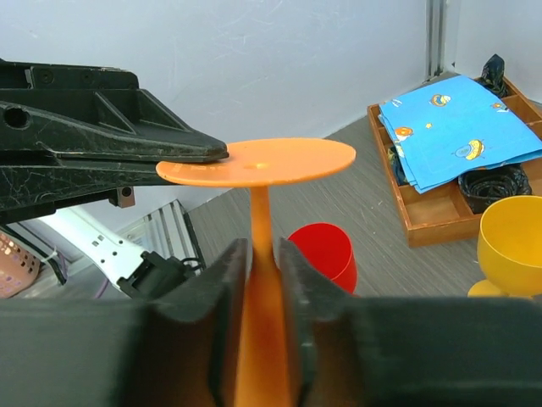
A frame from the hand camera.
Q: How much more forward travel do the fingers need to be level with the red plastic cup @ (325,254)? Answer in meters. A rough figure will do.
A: About 0.14 meters, forward only.
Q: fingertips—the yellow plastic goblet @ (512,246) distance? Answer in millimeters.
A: Close to 344 millimeters.
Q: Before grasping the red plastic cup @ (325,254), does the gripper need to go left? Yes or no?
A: No.
